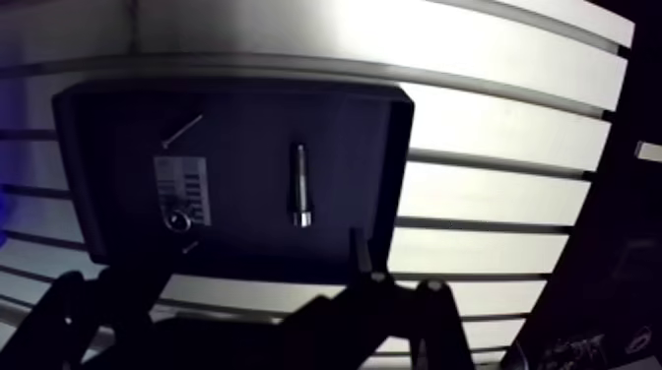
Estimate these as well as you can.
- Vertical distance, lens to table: 21.4cm
